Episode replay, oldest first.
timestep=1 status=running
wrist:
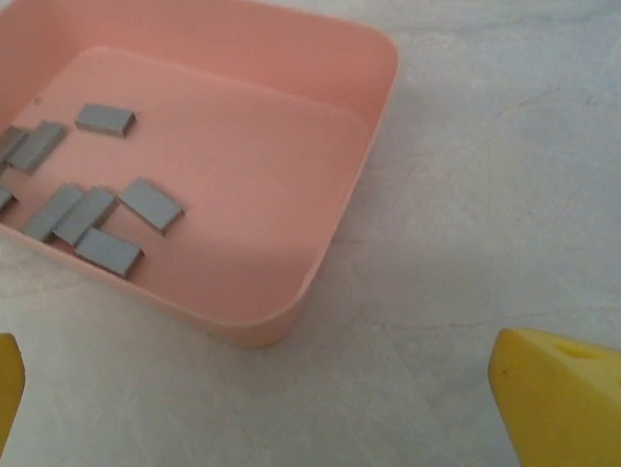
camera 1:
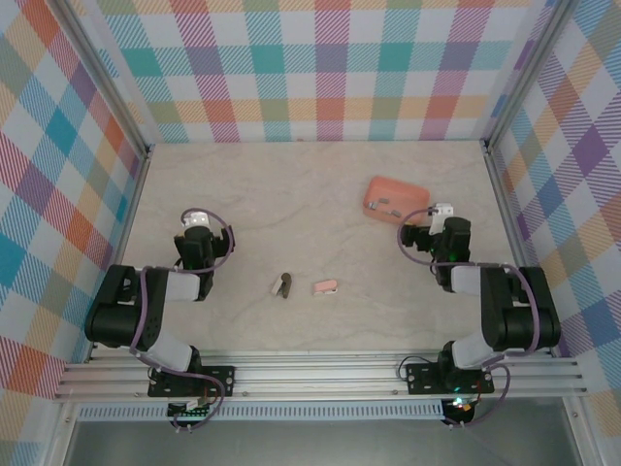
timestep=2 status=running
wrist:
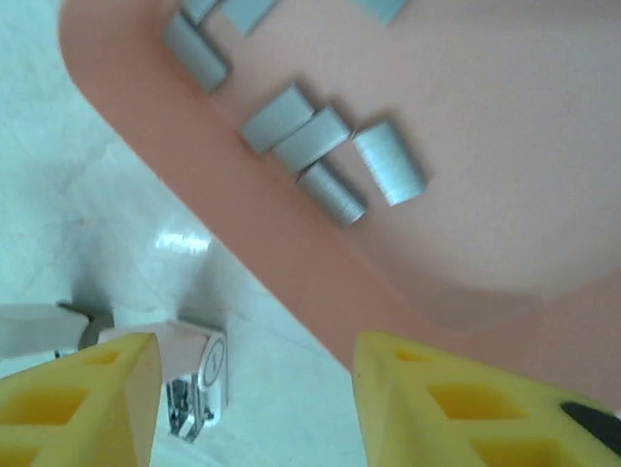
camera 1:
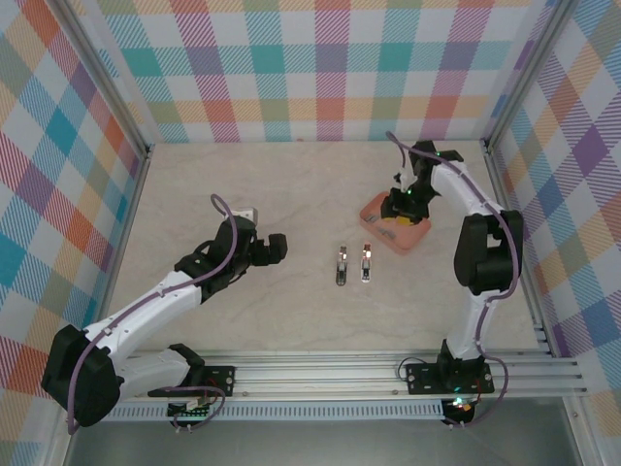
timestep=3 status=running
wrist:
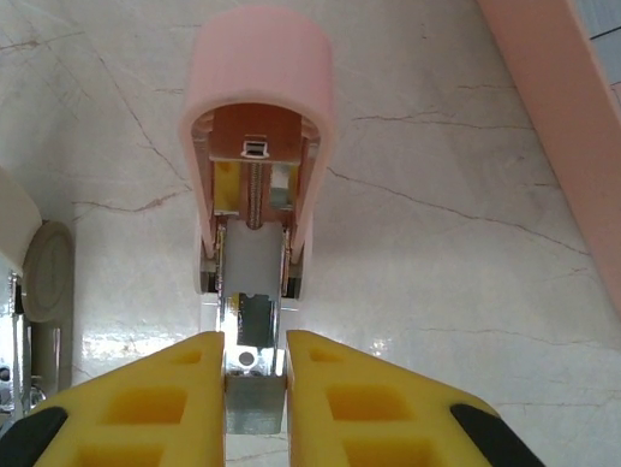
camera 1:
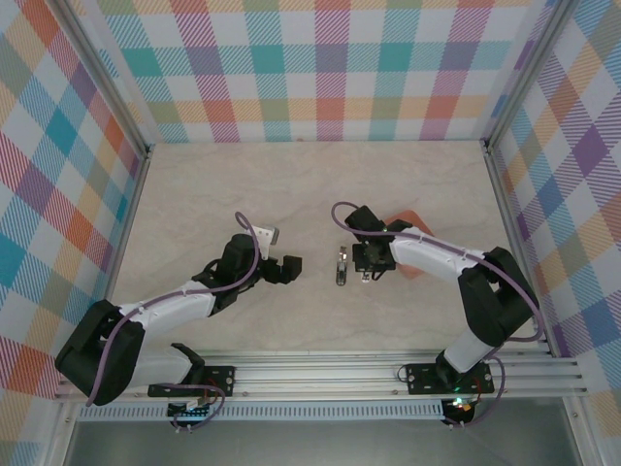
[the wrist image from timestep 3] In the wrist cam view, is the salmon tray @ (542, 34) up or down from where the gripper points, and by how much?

Approximately 5.8 cm up.

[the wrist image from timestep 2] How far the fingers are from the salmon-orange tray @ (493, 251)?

Around 10.7 cm to the salmon-orange tray @ (493, 251).

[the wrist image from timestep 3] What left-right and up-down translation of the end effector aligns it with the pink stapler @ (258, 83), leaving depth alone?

Move the gripper 0.0 cm to the right and 5.7 cm up.

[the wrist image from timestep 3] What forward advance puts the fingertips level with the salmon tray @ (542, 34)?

Close to 2.7 cm.

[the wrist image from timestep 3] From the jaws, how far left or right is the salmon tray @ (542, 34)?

5.6 cm to the right.

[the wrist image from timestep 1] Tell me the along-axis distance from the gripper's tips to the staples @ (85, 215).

About 10.2 cm along the axis.

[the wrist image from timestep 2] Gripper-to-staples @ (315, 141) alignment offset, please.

Approximately 2.2 cm to the right and 1.1 cm up.

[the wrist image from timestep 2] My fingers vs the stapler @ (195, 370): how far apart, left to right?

2.3 cm to the left to line up with the stapler @ (195, 370).

